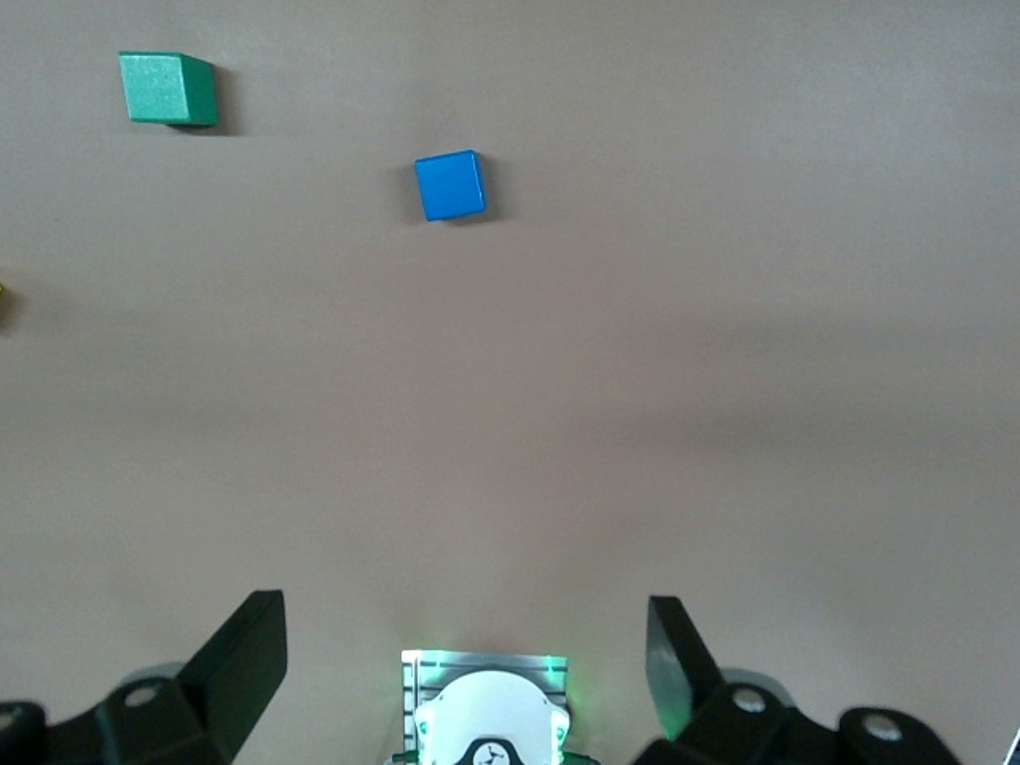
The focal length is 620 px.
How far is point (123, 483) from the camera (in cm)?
65.1
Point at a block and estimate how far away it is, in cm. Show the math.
Pixel: (168, 86)
Edge pixels: (168, 53), (168, 123)
Size in pixels = 123 − 53 = 70 px
Real size ≈ 5.1 cm
Distance = focal length × real size ÷ size in pixels = 620 × 5.1 ÷ 70 = 45.2 cm
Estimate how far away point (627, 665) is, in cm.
73.0
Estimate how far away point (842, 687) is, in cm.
74.0
